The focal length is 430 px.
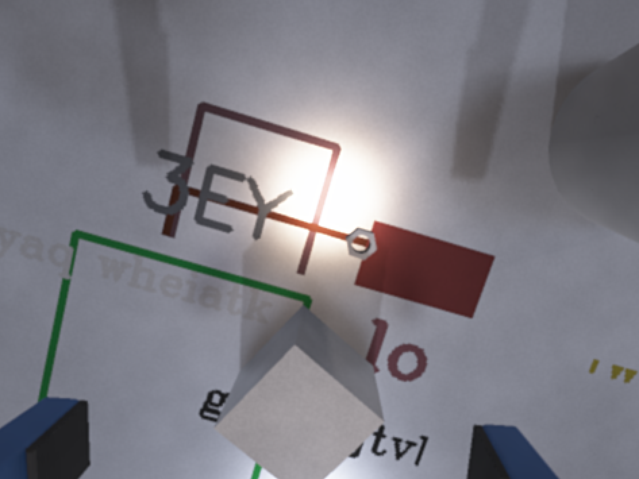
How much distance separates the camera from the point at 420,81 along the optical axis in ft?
0.459

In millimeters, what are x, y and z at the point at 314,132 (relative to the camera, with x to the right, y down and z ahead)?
(-2, -36, 144)

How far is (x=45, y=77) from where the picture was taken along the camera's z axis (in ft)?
0.472

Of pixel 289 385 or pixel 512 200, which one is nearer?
pixel 289 385

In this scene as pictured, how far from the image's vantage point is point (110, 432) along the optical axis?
0.542 ft

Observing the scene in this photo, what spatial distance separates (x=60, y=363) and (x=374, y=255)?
12.1 centimetres

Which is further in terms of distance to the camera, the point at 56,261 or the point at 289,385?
the point at 56,261

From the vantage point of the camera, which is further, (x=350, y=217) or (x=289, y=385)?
(x=350, y=217)

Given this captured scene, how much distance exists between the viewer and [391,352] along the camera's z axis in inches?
6.16

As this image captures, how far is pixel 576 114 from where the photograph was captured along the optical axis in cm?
12.4

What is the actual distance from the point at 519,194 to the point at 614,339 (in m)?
0.066

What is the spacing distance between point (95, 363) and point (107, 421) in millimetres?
23

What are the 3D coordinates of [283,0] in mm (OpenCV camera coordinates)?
(-11, -76, 137)

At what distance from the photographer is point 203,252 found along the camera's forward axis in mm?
152

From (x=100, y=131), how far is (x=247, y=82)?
52mm

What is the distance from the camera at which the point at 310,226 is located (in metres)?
0.149

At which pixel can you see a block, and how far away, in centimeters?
[301, 402], 12.3 centimeters

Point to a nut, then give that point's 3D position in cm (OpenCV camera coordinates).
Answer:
[368,250], at (1.7, 0.4, 14.5)

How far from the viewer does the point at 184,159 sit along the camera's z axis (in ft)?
0.482
